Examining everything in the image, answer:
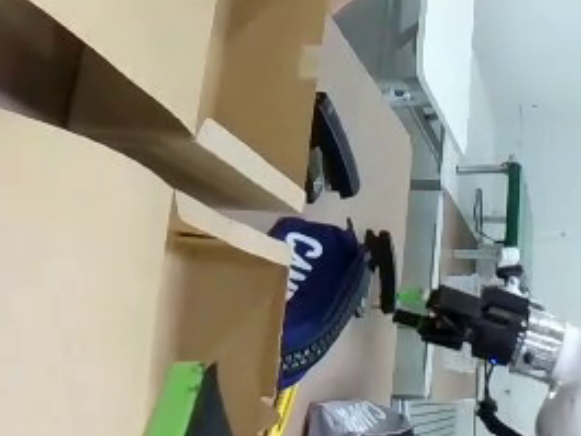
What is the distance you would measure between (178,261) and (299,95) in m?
0.158

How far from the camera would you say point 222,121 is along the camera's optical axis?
0.626m

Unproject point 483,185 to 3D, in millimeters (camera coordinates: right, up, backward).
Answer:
(659, 110, -2669)

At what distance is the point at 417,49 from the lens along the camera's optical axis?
1.437 metres

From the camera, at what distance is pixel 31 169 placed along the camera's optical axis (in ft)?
0.969

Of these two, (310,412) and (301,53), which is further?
(310,412)

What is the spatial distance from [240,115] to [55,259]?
0.330 metres

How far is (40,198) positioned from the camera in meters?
0.301

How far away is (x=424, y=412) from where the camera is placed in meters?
2.221

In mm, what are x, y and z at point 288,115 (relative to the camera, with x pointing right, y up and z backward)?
(-2, 79, -607)

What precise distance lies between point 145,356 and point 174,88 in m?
0.131

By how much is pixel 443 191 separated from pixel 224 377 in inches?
63.65

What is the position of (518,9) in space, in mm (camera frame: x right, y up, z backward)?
(932, 861, -3110)

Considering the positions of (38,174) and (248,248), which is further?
(248,248)

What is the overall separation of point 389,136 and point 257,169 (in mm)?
671

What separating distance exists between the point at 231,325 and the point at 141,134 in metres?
0.185

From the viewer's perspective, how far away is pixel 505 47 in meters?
3.342

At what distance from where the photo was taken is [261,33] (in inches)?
24.85

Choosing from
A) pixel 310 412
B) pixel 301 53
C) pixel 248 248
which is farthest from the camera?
pixel 310 412

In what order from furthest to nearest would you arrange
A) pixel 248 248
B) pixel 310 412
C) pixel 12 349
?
1. pixel 310 412
2. pixel 248 248
3. pixel 12 349

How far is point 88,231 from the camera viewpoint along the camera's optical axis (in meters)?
0.331

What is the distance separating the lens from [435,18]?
4.942ft
